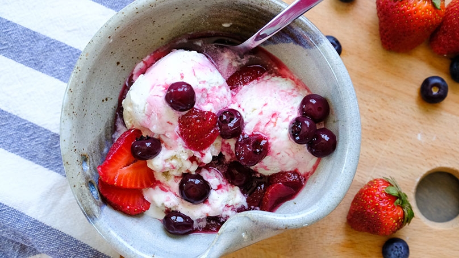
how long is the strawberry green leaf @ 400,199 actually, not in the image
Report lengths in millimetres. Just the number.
26
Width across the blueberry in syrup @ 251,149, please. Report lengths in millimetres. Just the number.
16
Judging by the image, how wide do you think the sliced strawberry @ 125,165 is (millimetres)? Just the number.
25
